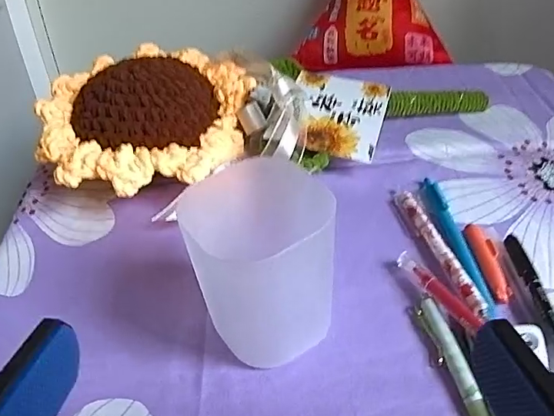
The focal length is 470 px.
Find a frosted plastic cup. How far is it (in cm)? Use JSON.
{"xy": [255, 223], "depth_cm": 22.9}
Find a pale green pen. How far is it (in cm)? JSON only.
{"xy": [431, 320], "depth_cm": 26.4}
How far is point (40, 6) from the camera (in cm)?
62.9
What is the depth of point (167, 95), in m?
0.374
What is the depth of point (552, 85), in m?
0.489
